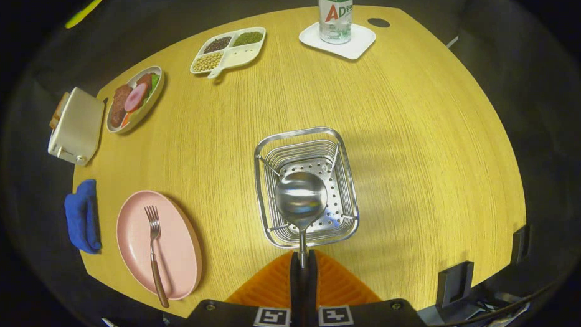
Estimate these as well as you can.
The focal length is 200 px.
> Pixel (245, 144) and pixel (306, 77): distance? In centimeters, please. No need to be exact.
16 centimeters
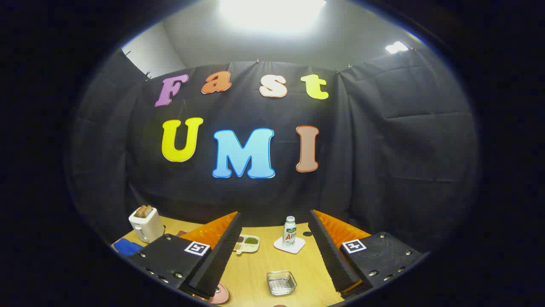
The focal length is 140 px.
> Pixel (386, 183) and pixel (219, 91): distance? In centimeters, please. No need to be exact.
87 centimeters
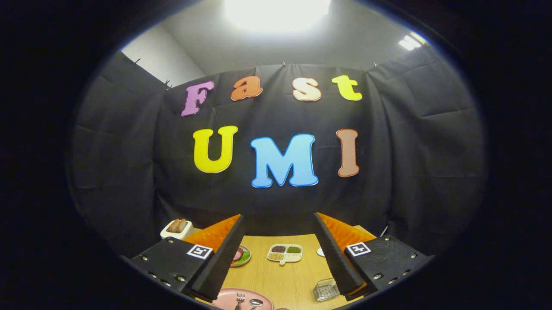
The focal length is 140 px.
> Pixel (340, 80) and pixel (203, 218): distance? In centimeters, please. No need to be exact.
102 centimeters
